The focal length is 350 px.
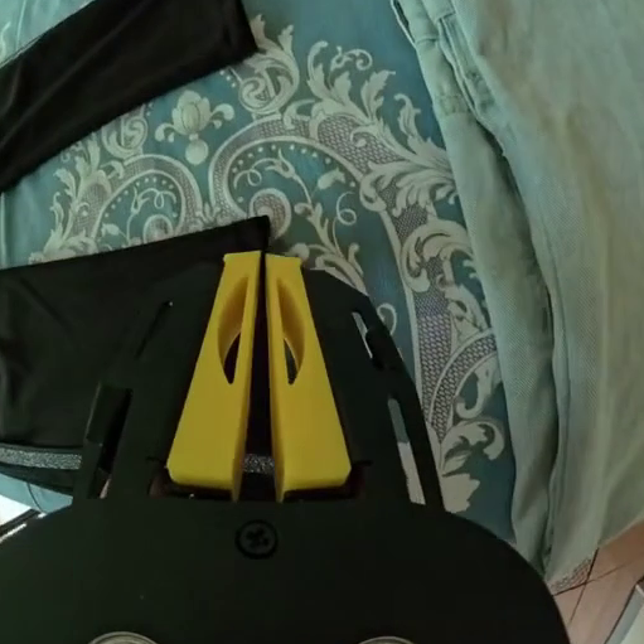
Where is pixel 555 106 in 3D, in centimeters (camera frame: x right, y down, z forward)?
(13.8, -11.2, 15.6)

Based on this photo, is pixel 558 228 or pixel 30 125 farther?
pixel 30 125

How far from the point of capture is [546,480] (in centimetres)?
20.5

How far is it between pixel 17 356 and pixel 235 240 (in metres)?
0.252

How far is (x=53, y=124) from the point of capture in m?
0.236

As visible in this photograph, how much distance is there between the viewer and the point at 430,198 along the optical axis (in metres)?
0.215

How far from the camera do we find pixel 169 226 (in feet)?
0.774

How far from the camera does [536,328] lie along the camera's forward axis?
7.82 inches

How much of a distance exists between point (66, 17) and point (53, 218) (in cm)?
26.6

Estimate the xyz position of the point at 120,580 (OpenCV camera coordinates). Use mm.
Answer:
(-27, 40, 40)

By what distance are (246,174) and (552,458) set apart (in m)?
0.279

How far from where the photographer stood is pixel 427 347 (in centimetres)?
22.2

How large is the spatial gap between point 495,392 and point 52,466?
365 millimetres

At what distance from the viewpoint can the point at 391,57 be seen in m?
0.208

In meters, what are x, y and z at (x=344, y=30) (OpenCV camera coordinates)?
(0.026, -0.213, 0.210)

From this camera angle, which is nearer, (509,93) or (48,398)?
(509,93)

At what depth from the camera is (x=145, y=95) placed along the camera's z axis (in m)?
0.228

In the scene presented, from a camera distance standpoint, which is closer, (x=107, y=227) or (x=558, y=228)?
(x=558, y=228)

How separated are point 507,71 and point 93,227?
319 mm

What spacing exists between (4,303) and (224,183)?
0.262m

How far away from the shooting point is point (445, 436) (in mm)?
221
